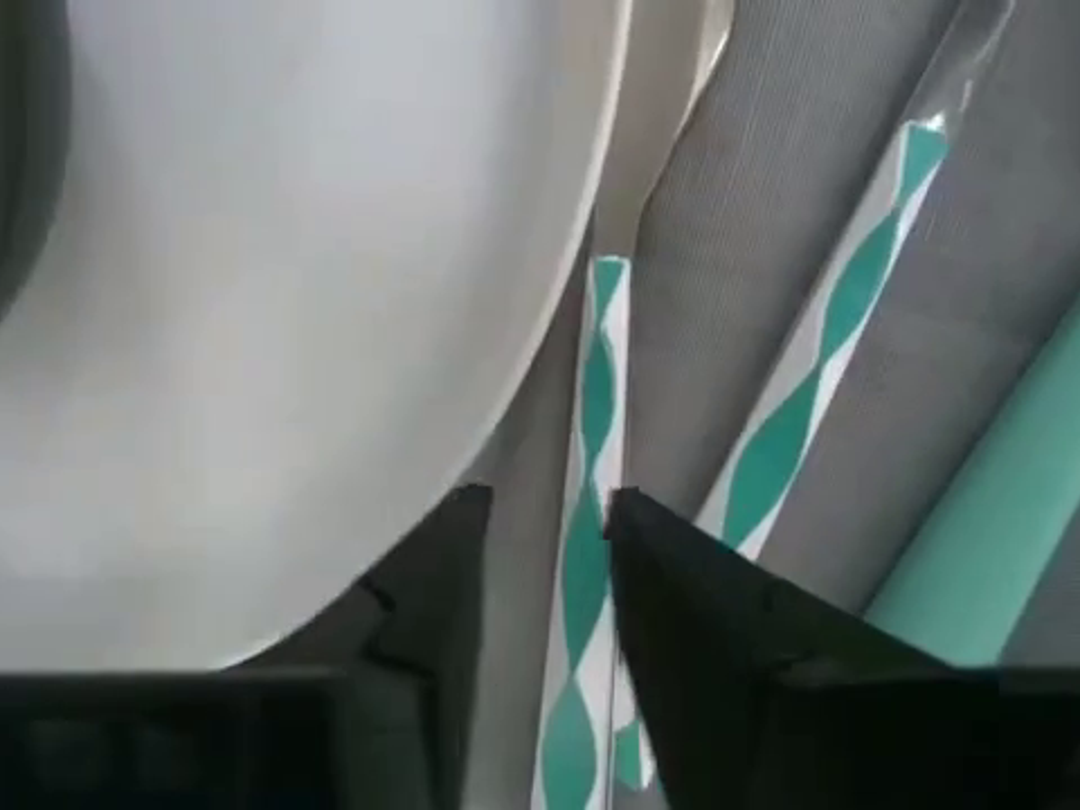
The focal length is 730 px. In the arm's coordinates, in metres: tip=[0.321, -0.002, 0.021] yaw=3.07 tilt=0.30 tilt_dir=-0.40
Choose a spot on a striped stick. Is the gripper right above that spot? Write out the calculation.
Striped stick: pixel (586, 565)
Spot straight below the gripper: (585, 474)
Error right in the image ≈ 0.001 m
Error up in the image ≈ -0.017 m
Image right, in the arm's axes = (cos(yaw), sin(yaw)) = (cos(3.07), sin(3.07)) = (-0.997, 0.072)
Image up, in the arm's axes = (-sin(yaw), cos(yaw)) = (-0.072, -0.997)
Move = error right · image right + error up · image up = 0.001 · (-0.997, 0.072) + (-0.017) · (-0.072, -0.997) = (0.000, 0.017) m
Target = tip + move = (0.321, -0.002) + (0.000, 0.017) = (0.321, 0.015) m
Length of the move = √(0.000² + 0.017²) = 0.017 m
Lined up (within 0.02 m)? 0.017 < 0.02, so yes
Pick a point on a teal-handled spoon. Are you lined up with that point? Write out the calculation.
Teal-handled spoon: pixel (1047, 428)
Spot straight below the gripper: (585, 474)
Error right in the image ≈ 0.065 m
Error up in the image ≈ 0.016 m
Image right, in the arm's axes = (cos(yaw), sin(yaw)) = (cos(3.07), sin(3.07)) = (-0.997, 0.072)
Image up, in the arm's axes = (-sin(yaw), cos(yaw)) = (-0.072, -0.997)
Move = error right · image right + error up · image up = 0.065 · (-0.997, 0.072) + 0.016 · (-0.072, -0.997) = (-0.066, -0.011) m
Target = tip + move = (0.321, -0.002) + (-0.066, -0.011) = (0.255, -0.013) m
Length of the move = √((-0.066)² + (-0.011)²) = 0.067 m
Lined up (within 0.02 m)? 0.067 ≥ 0.02, so no
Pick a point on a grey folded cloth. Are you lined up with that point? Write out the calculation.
Grey folded cloth: pixel (833, 158)
Spot straight below the gripper: (585, 474)
Error right in the image ≈ 0.034 m
Error up in the image ≈ 0.052 m
Image right, in the arm's axes = (cos(yaw), sin(yaw)) = (cos(3.07), sin(3.07)) = (-0.997, 0.072)
Image up, in the arm's axes = (-sin(yaw), cos(yaw)) = (-0.072, -0.997)
Move = error right · image right + error up · image up = 0.034 · (-0.997, 0.072) + 0.052 · (-0.072, -0.997) = (-0.038, -0.049) m
Target = tip + move = (0.321, -0.002) + (-0.038, -0.049) = (0.283, -0.051) m
Length of the move = √((-0.038)² + (-0.049)²) = 0.062 m
Lined up (within 0.02 m)? 0.062 ≥ 0.02, so no
